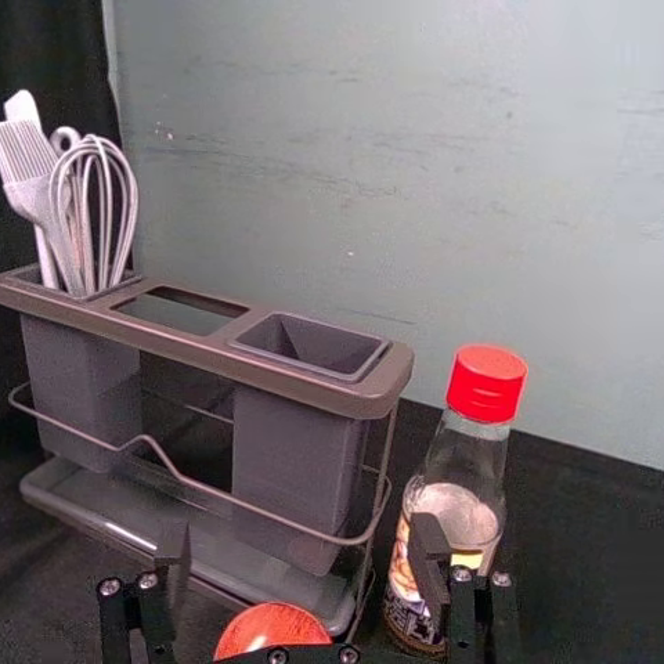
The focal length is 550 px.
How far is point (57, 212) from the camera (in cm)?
29.9
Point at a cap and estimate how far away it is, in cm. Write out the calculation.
Pixel: (489, 374)
Opposite edges: (451, 374), (520, 392)
Apparent size = √((520 - 451)² + (392 - 374)²) = 71 px
True size ≈ 2.8 cm
Distance = focal length × true size / apparent size = 550 × 2.8 / 71 = 21.7 cm
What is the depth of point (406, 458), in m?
0.442
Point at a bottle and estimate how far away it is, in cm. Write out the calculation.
Pixel: (458, 483)
Opposite edges: (404, 490), (504, 509)
Apparent size = √((504 - 404)² + (509 - 490)²) = 102 px
True size ≈ 4.5 cm
Distance = focal length × true size / apparent size = 550 × 4.5 / 102 = 24.3 cm
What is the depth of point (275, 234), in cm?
86.4
